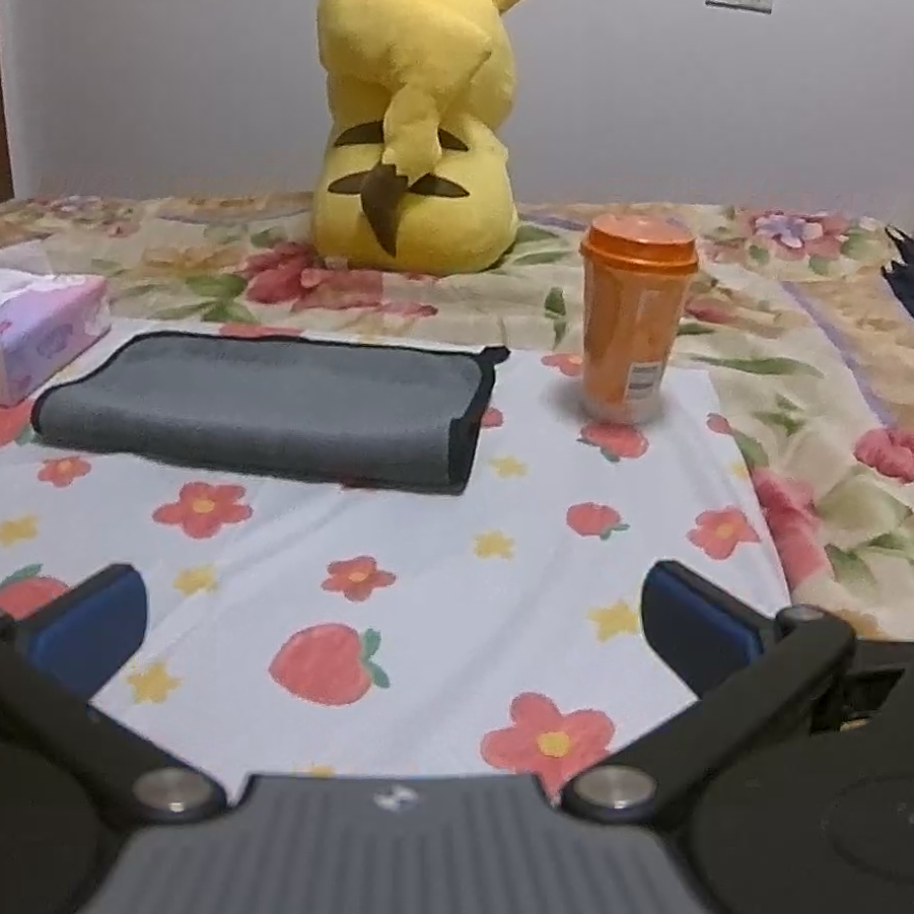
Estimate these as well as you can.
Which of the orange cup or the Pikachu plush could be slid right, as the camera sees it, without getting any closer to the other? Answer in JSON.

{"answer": "the orange cup"}

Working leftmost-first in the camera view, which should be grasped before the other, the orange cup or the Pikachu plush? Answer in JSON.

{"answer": "the Pikachu plush"}

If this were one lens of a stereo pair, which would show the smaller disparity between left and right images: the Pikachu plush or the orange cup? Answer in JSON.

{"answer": "the Pikachu plush"}

